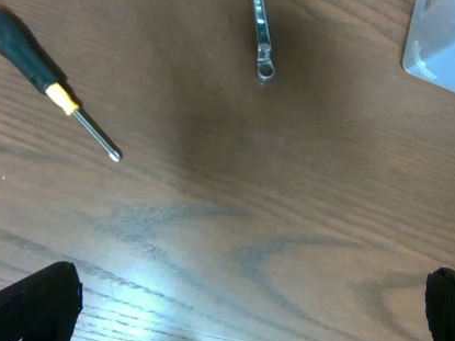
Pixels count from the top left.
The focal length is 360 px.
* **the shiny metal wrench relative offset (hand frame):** 1.0 cm right, 0.9 cm up, 23.5 cm forward
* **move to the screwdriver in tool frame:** 18.5 cm left, 4.4 cm up, 20.2 cm forward
